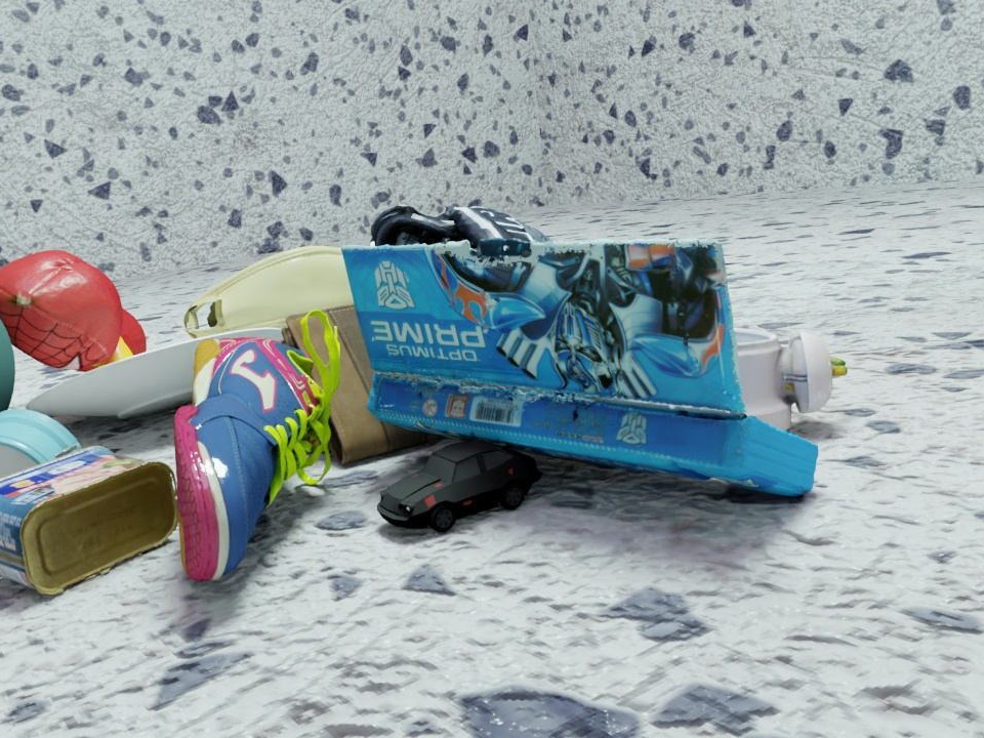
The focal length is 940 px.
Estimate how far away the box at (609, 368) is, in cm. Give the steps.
Opposite edges: (372, 368), (817, 446)
Actual size across the line of sight ≈ 24.4 cm
Size in pixels = √((817 − 372)² + (446 − 368)²) = 452 px
Depth = focal length × actual size ÷ size in pixels = 940 × 24.4 ÷ 452 = 50.7 cm
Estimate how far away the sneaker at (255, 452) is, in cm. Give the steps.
Opposite edges: (222, 339), (222, 577)
Actual size across the line of sight ≈ 13.3 cm
Size in pixels = 577 − 339 = 238 px
Depth = focal length × actual size ÷ size in pixels = 940 × 13.3 ÷ 238 = 52.5 cm
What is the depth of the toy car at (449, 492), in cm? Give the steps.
Opposite edges: (378, 511), (534, 459)
Actual size across the line of sight ≈ 9.0 cm
Size in pixels = √((534 − 378)² + (511 − 459)²) = 164 px
Depth = focal length × actual size ÷ size in pixels = 940 × 9.0 ÷ 164 = 51.6 cm
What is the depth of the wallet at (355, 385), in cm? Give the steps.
Opposite edges: (329, 309), (387, 454)
Actual size across the line of sight ≈ 11.1 cm
Size in pixels = √((387 − 329)² + (454 − 309)²) = 156 px
Depth = focal length × actual size ÷ size in pixels = 940 × 11.1 ÷ 156 = 66.9 cm
